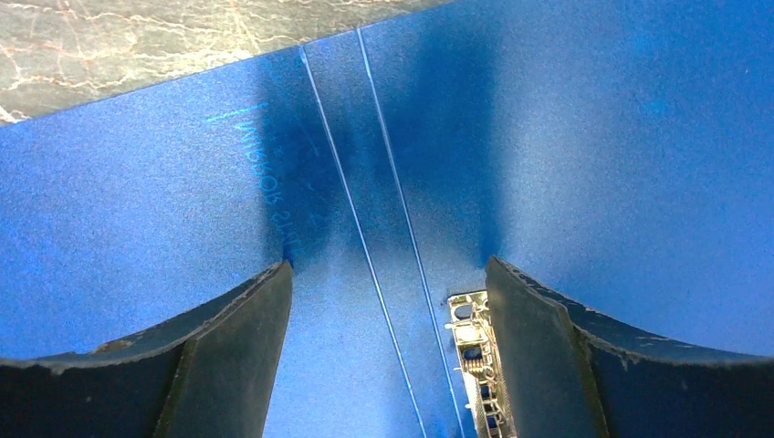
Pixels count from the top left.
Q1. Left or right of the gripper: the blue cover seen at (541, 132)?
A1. From what I can see, right.

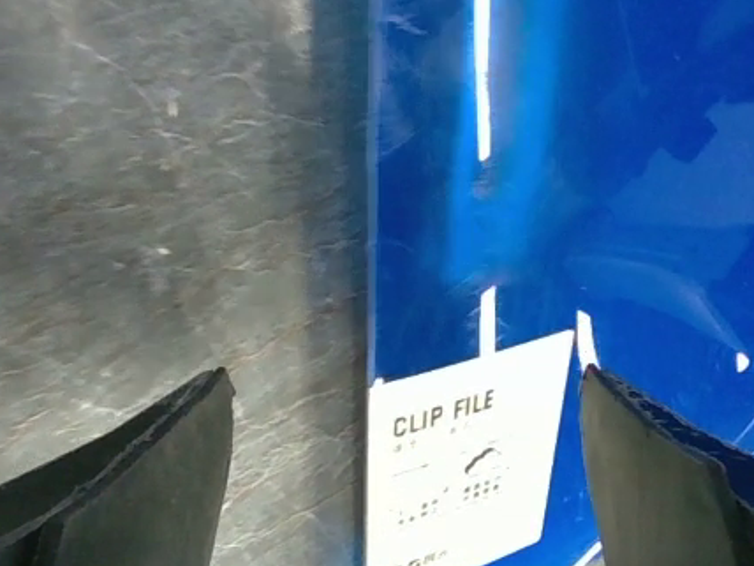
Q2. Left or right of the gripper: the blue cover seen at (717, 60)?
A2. From what I can see, right.

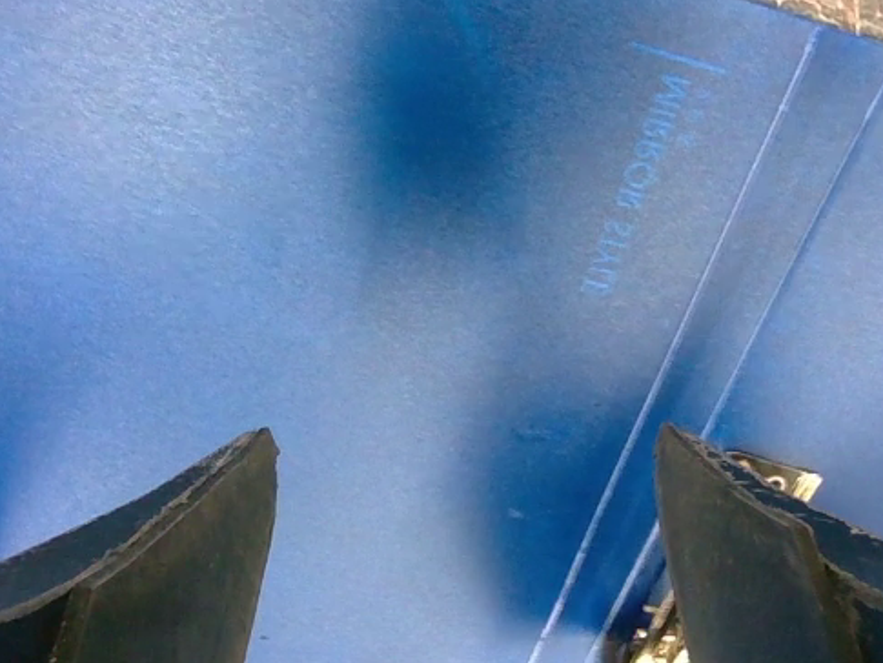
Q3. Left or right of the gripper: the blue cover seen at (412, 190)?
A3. From what I can see, left.

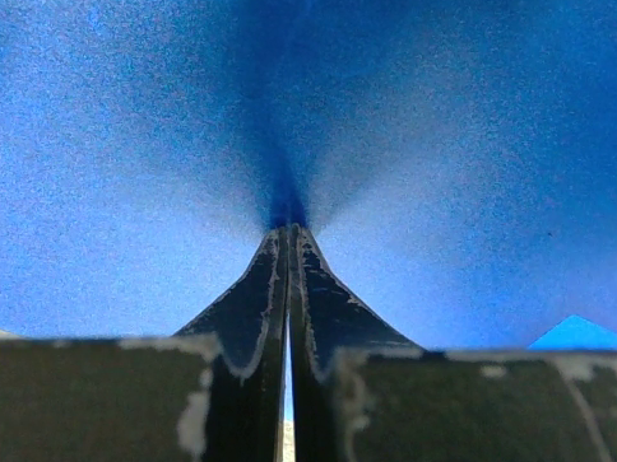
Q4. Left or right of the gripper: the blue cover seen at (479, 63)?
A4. From what I can see, right.

